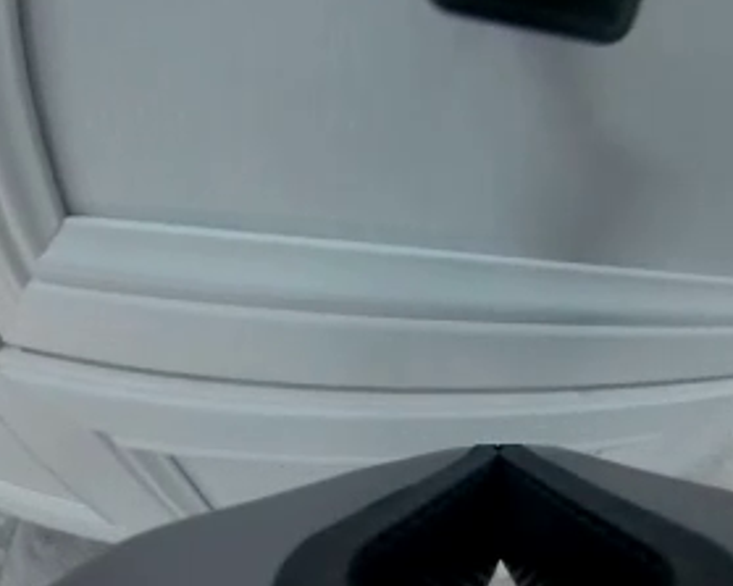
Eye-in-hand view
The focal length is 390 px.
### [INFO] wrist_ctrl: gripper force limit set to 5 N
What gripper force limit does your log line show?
The log shows a gripper force limit of 5 N.

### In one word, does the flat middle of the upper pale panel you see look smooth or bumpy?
Smooth

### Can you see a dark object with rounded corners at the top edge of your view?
Yes, partly in view.

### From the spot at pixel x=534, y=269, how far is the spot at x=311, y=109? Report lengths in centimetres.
6.9 centimetres

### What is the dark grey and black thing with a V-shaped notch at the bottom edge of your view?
It is part of my gripper.

